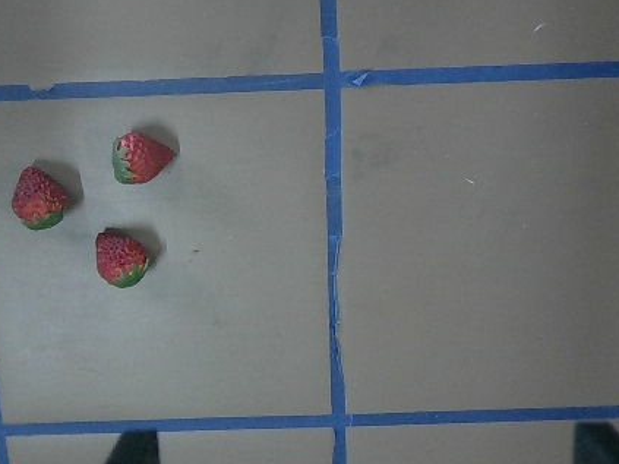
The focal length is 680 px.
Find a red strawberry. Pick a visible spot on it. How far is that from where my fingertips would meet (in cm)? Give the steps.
Where the fingertips would meet: pixel (362, 441), depth ≈ 16.0 cm
Red strawberry: pixel (40, 201), depth ≈ 41.2 cm
Forward = object depth - fingertip depth = 41.2 - 16.0 = 25.2 cm
Right of the fingertips ≈ -17.6 cm
Down from the fingertips ≈ -5.5 cm
Straight-line distance = √(forward² + right² + down²) = √(25.2² + (-17.6)² + (-5.5)²) = 31.2 cm
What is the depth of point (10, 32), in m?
0.416
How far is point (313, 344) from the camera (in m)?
0.464
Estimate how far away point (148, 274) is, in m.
0.453
